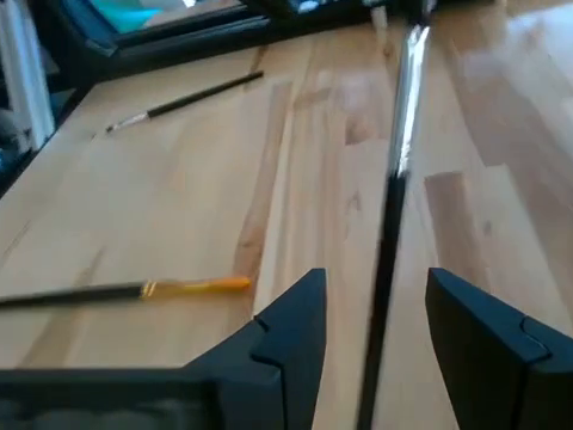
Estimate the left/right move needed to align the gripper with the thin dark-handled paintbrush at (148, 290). 11.0 cm left
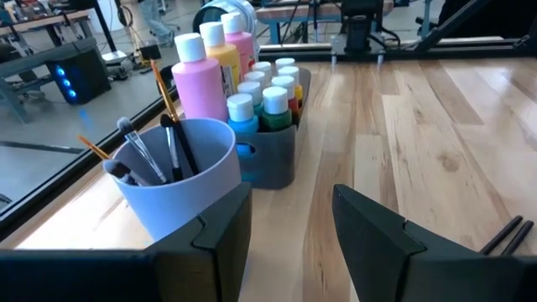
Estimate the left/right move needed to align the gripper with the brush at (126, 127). 9.8 cm left
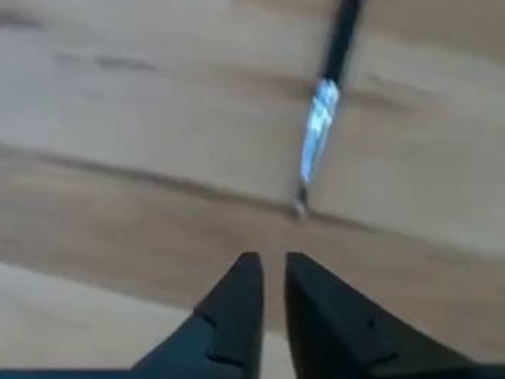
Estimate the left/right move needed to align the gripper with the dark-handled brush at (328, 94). 1.7 cm right
